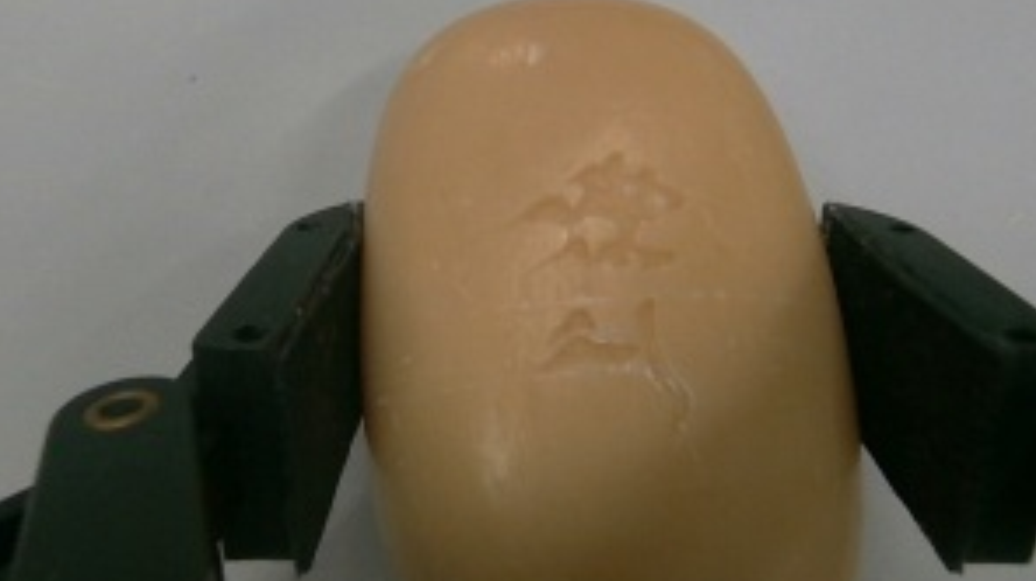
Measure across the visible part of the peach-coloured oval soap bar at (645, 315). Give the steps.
Physical size ≈ 5.2 cm
Edge pixels: (365, 315), (834, 315)
Size in pixels = 834 − 365 = 469 px
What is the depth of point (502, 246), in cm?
8.0
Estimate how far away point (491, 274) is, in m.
0.079
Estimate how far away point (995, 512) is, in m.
0.068
